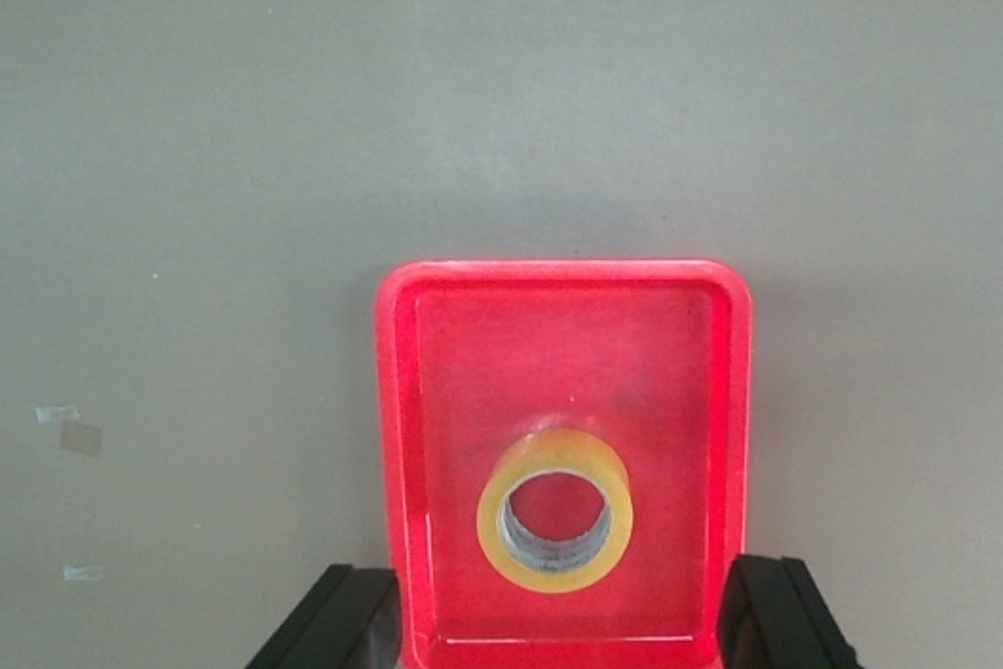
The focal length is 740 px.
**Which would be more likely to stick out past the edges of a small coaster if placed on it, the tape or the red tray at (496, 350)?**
The red tray

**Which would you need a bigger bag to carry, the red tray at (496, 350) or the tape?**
The red tray

